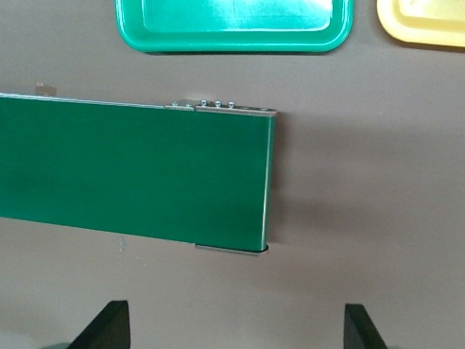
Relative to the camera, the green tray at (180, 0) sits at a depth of 0.404 m.
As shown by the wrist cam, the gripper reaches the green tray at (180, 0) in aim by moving up.
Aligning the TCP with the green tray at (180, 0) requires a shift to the left.
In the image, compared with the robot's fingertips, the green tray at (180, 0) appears higher.
